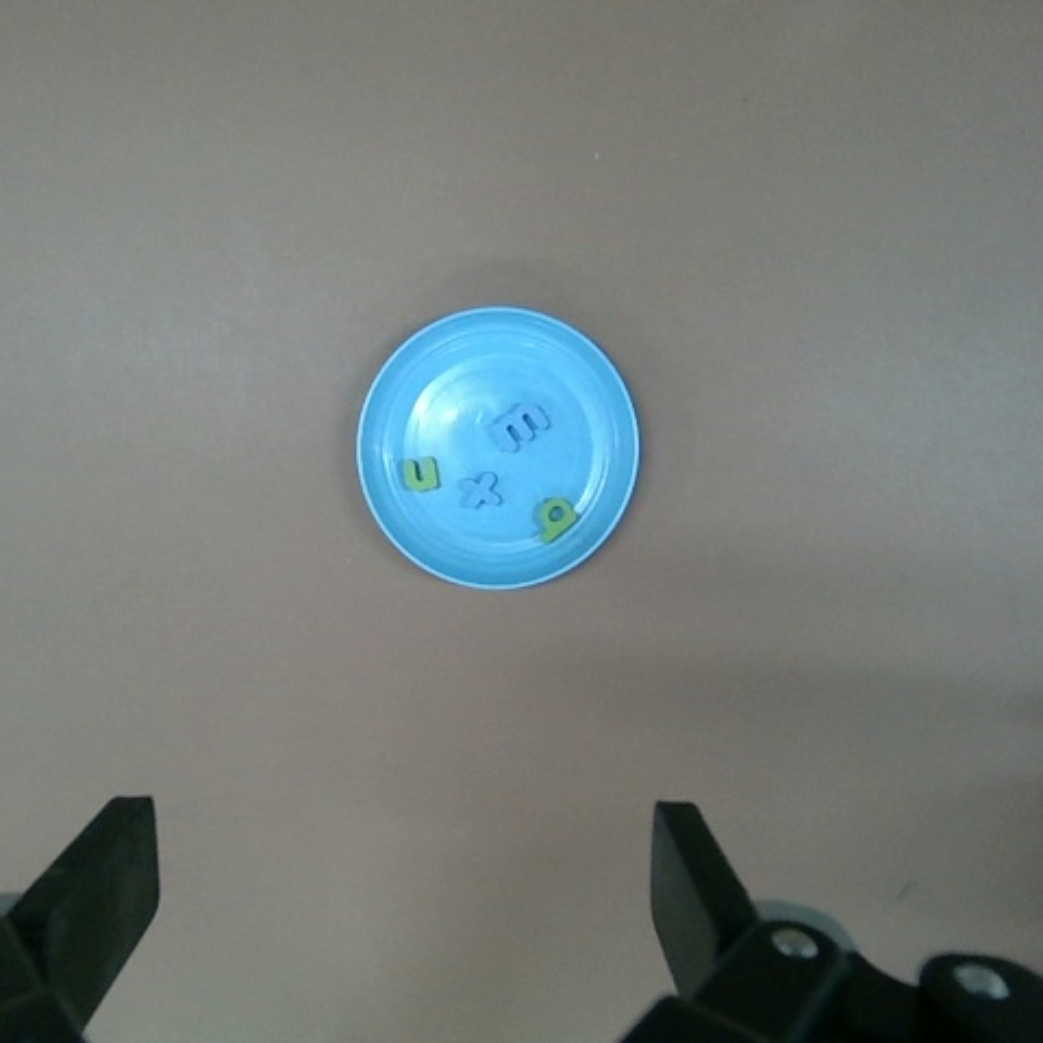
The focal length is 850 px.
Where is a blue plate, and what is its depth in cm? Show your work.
Location: (500, 424)
Endpoints: (357, 447), (637, 447)
Size in pixels = 637 - 357 = 280 px
Actual size ≈ 19.9 cm
Depth = focal length × actual size / size in pixels = 850 × 19.9 / 280 = 60.4 cm
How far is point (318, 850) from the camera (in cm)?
66.2
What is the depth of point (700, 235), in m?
0.600
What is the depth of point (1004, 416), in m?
0.605
